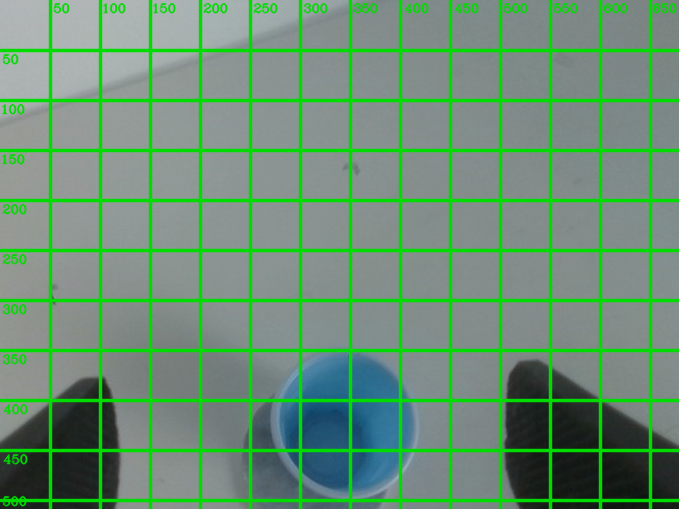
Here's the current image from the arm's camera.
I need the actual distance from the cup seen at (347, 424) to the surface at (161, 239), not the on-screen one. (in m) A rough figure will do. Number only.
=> 0.18
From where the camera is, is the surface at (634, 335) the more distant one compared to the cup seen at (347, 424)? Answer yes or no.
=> Yes.
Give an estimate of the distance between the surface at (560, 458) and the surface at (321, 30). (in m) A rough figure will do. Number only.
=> 0.52
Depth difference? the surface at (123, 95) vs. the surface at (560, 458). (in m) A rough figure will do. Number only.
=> 0.40
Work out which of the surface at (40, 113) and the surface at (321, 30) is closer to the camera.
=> surface at (40, 113)
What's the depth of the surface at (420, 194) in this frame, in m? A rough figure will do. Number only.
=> 0.49
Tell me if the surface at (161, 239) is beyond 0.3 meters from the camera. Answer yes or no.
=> Yes.
